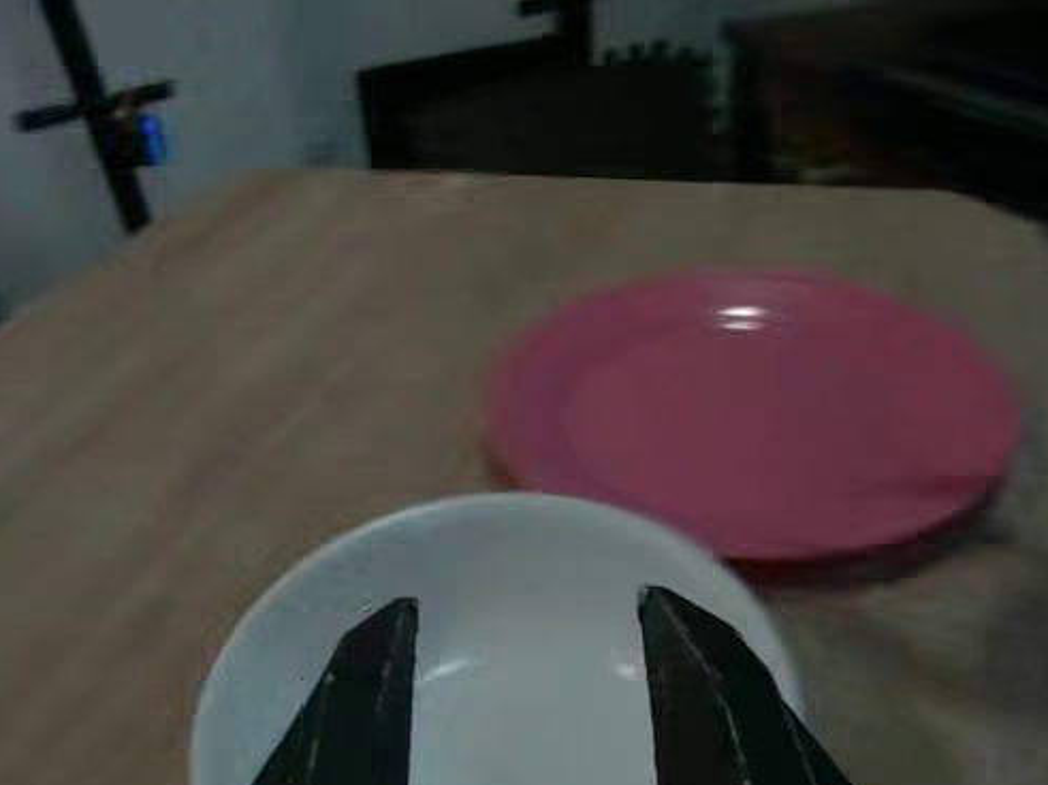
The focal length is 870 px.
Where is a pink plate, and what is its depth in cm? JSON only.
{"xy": [748, 406], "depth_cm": 35.4}
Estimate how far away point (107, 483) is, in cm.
38.5
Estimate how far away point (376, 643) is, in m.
0.094
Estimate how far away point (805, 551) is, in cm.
27.8
